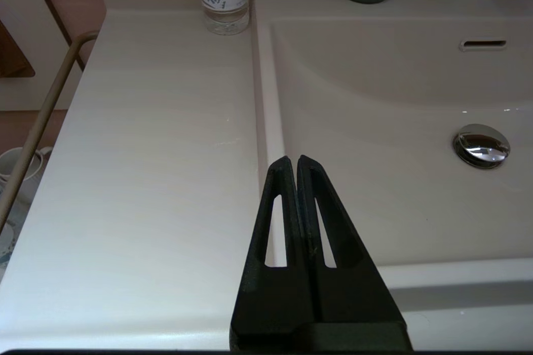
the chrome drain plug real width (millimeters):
67
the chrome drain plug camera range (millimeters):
436
